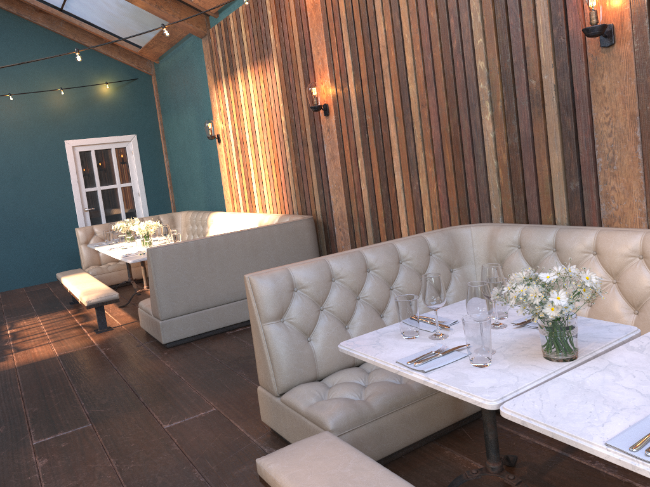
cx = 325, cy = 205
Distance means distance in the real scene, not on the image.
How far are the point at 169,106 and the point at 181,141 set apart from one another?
0.73 m

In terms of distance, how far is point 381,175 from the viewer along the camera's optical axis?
466cm

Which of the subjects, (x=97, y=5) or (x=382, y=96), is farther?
(x=97, y=5)

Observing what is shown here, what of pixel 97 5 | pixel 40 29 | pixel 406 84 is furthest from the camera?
pixel 40 29

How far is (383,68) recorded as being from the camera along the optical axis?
14.5 ft

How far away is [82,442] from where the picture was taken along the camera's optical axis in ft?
10.3

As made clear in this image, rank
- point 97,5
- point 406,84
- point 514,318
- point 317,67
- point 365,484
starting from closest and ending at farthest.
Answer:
point 365,484
point 514,318
point 406,84
point 317,67
point 97,5

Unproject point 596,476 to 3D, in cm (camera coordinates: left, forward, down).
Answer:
(-109, 226, 109)

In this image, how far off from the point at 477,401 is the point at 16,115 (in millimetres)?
9000

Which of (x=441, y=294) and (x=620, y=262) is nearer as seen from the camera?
(x=441, y=294)

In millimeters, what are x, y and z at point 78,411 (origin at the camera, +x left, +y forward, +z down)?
(1578, 3594, 1321)

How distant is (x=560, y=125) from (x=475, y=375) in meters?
1.96

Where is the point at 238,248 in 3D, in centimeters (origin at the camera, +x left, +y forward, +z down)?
(76, 499, 38)

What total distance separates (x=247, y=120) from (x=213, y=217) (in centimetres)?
164

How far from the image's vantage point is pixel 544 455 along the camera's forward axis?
2.45 m

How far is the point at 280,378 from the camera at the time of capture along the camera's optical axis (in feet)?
9.13

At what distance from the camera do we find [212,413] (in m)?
3.32

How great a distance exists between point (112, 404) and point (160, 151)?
678cm

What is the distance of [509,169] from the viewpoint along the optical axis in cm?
355

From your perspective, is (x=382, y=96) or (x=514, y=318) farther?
(x=382, y=96)

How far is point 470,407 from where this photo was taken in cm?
276

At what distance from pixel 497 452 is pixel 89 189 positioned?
8.55 m

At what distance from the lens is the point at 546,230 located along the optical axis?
10.4 ft
